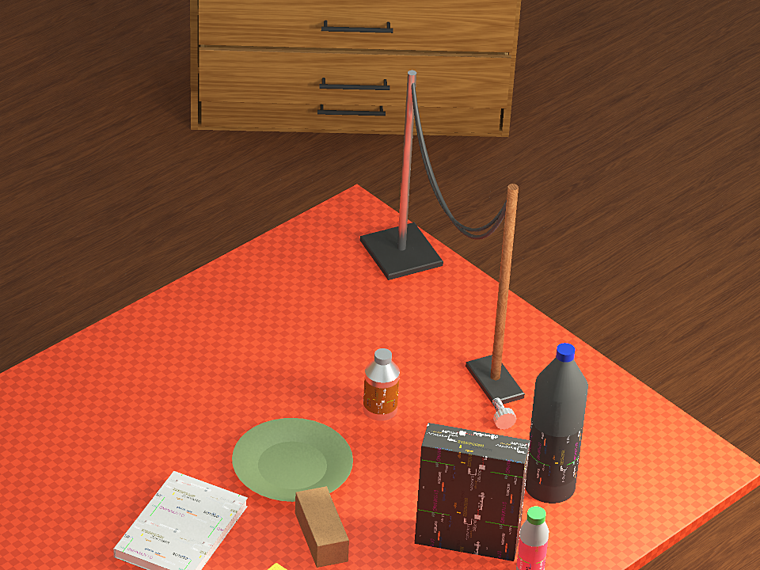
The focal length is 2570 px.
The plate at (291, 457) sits 14.5ft from the camera.
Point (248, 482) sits 14.3ft from the camera.
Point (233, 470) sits 14.4ft from the camera.
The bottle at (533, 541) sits 13.7ft from the camera.
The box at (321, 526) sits 13.9ft from the camera.
